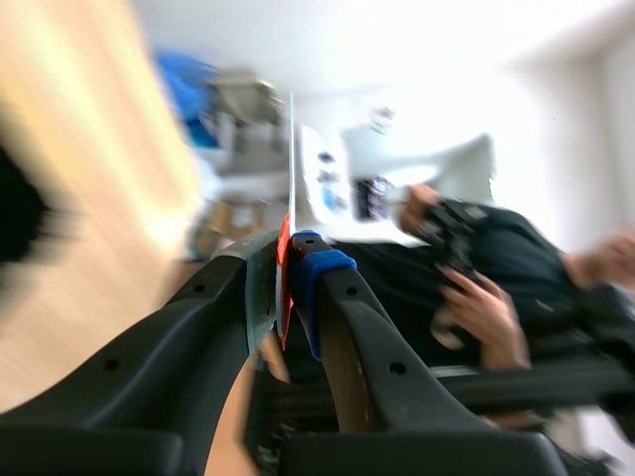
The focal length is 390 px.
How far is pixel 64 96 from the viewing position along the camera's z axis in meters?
0.314

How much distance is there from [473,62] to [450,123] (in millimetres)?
351

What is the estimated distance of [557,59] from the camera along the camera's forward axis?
2063 mm

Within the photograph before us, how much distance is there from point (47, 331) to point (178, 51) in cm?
177.0

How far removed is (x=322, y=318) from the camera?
0.095 m

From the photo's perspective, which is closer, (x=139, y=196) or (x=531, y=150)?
(x=139, y=196)

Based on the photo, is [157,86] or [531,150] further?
[531,150]

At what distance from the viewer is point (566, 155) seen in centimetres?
217.6

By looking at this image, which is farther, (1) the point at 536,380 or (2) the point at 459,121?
(2) the point at 459,121

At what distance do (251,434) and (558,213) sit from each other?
86.55 inches

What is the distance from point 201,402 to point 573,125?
8.527 ft

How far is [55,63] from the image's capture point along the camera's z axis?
1.011ft

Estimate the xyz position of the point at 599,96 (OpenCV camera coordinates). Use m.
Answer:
(1.523, -0.770, 2.112)

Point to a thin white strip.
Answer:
(292, 159)

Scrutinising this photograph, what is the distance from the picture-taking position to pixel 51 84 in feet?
0.987

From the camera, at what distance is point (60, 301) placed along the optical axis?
0.940 feet

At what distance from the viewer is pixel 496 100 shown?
2211mm

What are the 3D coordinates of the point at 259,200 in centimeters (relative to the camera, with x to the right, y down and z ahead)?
(-39.0, -21.3, 235.9)
